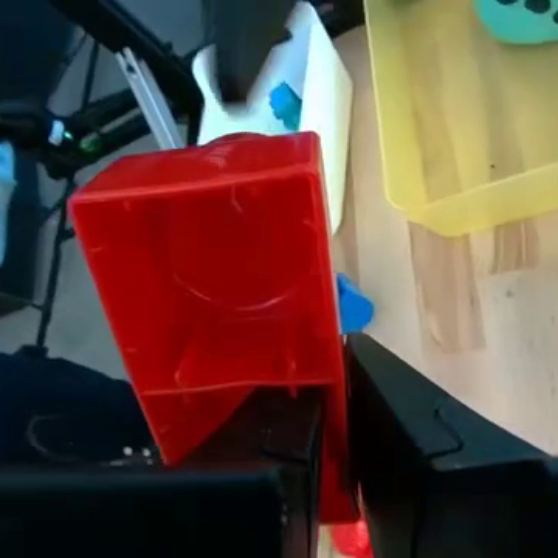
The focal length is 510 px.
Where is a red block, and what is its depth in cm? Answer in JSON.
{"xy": [200, 217], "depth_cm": 6.3}
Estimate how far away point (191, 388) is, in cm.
7.0
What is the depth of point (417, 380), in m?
0.081
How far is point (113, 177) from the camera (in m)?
0.066
